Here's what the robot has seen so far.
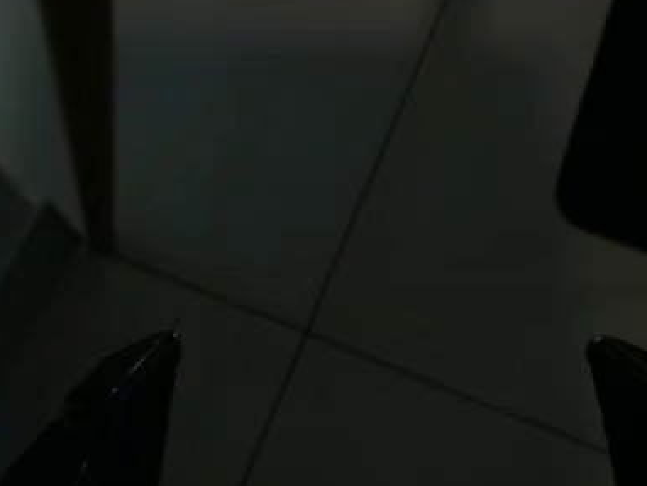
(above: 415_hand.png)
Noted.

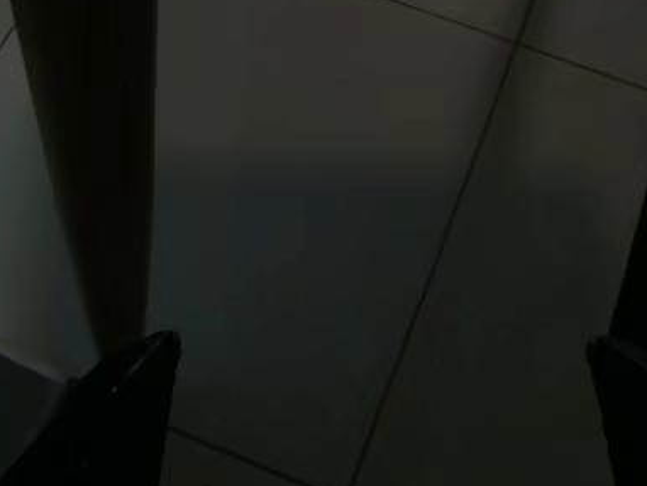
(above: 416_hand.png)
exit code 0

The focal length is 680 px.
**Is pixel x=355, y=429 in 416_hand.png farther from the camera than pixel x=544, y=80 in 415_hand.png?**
nope

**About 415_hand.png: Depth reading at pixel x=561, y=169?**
approx. 84 centimeters

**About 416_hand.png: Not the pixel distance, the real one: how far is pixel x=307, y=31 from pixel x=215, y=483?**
approx. 59 centimeters

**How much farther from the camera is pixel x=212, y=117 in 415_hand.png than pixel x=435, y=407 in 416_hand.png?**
13 centimeters

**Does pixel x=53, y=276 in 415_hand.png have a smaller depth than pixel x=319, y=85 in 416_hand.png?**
yep

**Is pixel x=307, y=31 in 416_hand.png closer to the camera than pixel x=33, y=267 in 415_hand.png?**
nope

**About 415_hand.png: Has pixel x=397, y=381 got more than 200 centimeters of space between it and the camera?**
nope

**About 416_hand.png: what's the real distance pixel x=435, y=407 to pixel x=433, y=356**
approx. 6 centimeters

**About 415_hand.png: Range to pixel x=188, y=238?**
approx. 80 centimeters

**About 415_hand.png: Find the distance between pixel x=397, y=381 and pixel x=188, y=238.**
approx. 29 centimeters

